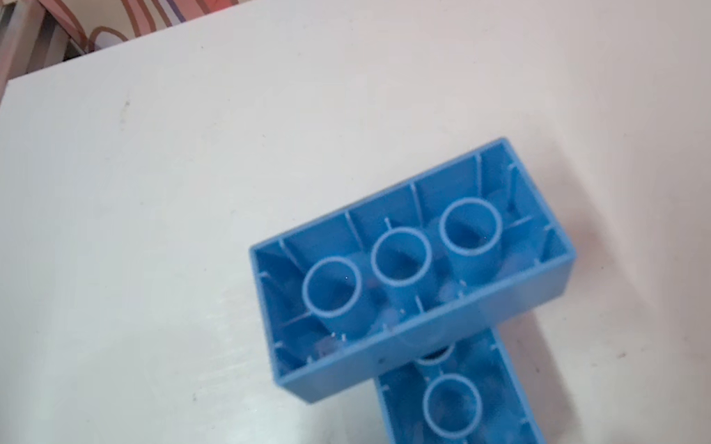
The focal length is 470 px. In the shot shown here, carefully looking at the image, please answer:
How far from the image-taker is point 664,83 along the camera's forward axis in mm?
154

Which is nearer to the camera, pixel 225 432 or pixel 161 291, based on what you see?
pixel 225 432

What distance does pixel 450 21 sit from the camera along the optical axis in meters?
0.194

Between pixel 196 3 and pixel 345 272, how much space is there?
26.3 cm

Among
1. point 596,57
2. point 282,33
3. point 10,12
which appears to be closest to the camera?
point 596,57

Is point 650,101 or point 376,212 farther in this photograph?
point 650,101

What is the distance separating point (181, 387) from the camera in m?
0.147

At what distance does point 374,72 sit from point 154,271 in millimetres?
109

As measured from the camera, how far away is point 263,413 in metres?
0.136

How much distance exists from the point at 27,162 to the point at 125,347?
112mm

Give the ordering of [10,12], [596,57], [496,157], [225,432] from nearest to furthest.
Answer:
1. [496,157]
2. [225,432]
3. [596,57]
4. [10,12]

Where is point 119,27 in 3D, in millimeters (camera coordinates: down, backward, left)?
(-116, -315, 150)

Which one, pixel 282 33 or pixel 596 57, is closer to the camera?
pixel 596 57

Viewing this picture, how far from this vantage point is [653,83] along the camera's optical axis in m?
0.155

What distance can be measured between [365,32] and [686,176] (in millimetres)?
134

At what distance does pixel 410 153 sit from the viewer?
6.59 inches

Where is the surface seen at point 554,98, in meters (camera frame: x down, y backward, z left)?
(-0.041, -0.163, -0.071)

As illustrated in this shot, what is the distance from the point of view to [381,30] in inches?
7.98

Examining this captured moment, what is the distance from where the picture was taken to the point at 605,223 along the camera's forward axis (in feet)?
0.446

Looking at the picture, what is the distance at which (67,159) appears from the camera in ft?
0.702

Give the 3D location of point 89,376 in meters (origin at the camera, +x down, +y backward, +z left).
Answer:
(0.048, -0.157, 0.086)

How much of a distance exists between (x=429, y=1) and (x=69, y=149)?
0.169 m

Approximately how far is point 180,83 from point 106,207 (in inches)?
2.45
